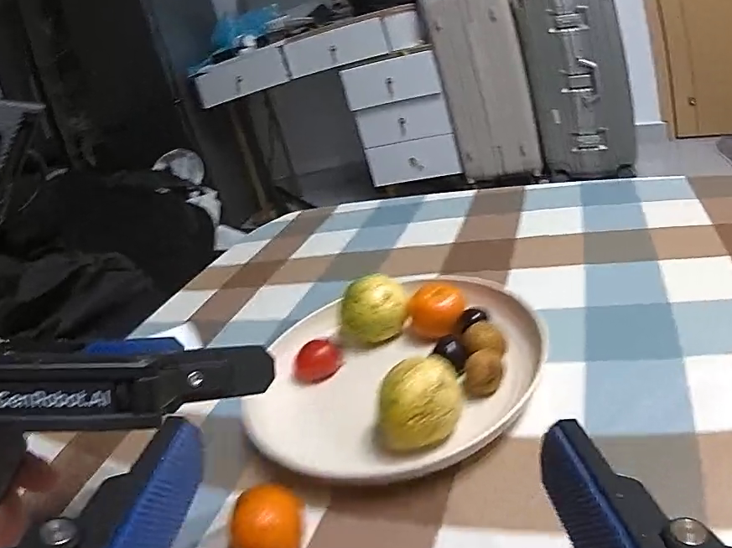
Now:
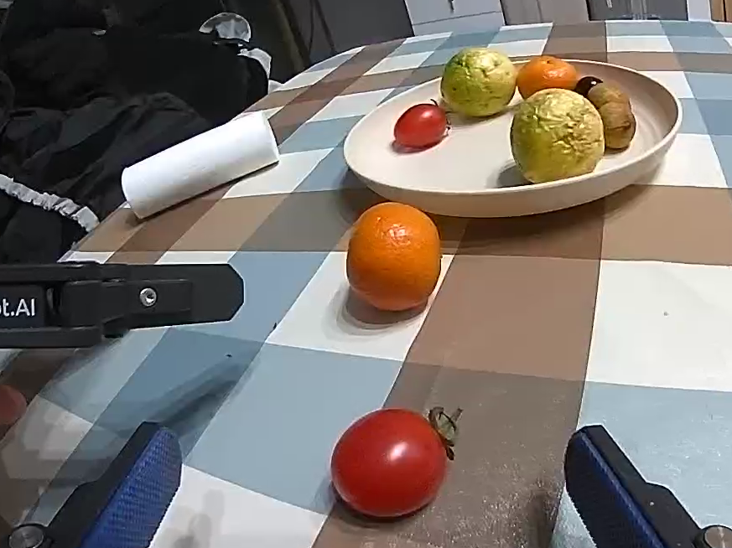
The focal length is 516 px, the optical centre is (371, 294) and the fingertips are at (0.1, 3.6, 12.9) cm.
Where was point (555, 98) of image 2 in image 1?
[410, 378]
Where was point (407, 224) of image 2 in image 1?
[273, 510]
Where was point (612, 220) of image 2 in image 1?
[461, 482]
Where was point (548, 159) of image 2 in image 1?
[401, 436]
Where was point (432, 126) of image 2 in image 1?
[326, 361]
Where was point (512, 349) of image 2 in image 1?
out of view
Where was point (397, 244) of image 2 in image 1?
[262, 528]
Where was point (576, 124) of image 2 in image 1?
[427, 403]
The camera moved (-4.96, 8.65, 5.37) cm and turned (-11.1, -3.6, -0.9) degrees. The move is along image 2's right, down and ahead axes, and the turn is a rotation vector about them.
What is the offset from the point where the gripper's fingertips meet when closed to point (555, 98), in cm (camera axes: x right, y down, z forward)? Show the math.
In image 1: (410, 378)
Lens distortion: too large to triangulate
Depth ≈ 22.7 cm
Right of the camera ≈ 8.9 cm
Down from the camera ≈ -9.6 cm
Offset = (right, down, depth) − fingertips = (8.9, -9.6, 22.7) − (0.1, 3.6, 12.9) = (8.8, -13.2, 9.8) cm
Between the fingers? no
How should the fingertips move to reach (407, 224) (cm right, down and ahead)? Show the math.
In image 1: (273, 510)
Lens distortion: too large to triangulate
Depth ≈ 20.1 cm
Right of the camera = (x − centre x) × depth / focal length = (407 − 371) × 20.1 / 516 = 1.4 cm
Down from the camera = (y − centre y) × depth / focal length = (224 − 294) × 20.1 / 516 = -2.7 cm
Offset = (right, down, depth) − fingertips = (1.4, -2.7, 20.1) − (0.1, 3.6, 12.9) = (1.3, -6.3, 7.2) cm
Between the fingers? no
